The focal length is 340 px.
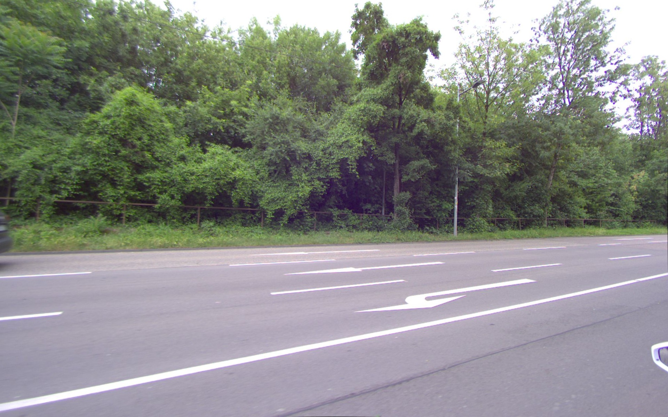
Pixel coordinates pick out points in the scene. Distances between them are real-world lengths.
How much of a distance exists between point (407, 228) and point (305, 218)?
5011mm

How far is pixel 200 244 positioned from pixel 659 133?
147 ft

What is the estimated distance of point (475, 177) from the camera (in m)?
19.7

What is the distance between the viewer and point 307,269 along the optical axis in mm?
8227

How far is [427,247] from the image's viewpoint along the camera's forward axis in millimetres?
13192

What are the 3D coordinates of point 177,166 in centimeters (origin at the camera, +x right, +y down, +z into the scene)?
(-595, -161, 1282)

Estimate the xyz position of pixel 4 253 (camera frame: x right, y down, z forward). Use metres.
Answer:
(-7.09, 0.86, 7.31)

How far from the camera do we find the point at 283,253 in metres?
10.7

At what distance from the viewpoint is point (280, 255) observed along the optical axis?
10111mm

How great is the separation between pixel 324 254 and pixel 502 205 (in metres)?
16.3

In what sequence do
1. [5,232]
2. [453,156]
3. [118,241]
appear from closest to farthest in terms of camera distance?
1. [5,232]
2. [118,241]
3. [453,156]

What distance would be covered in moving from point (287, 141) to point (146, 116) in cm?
561

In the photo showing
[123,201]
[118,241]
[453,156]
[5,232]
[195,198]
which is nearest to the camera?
[5,232]

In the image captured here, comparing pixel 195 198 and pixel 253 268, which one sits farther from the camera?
pixel 195 198

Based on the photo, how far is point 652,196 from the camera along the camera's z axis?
3113 cm

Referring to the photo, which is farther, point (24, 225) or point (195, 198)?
point (195, 198)

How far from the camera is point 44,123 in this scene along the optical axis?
12474mm

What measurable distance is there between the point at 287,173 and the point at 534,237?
1422 cm

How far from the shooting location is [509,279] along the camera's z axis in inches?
293

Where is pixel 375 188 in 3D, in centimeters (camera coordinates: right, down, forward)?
(212, -117, 1838)

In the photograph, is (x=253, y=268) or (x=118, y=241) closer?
(x=253, y=268)

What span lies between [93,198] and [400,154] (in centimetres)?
1387

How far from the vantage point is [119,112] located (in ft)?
39.3
